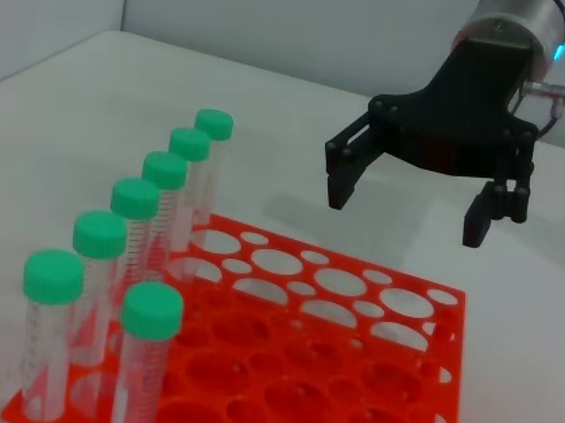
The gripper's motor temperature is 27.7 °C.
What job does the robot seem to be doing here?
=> Handling capped tubes in a rack
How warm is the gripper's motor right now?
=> The gripper's motor is at 27.7 °C.
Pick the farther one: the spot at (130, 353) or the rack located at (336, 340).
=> The rack located at (336, 340)
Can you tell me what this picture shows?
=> A black robot gripper hovers over a red rack holding several clear tubes with green caps on a white surface.
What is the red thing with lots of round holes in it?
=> A tube rack
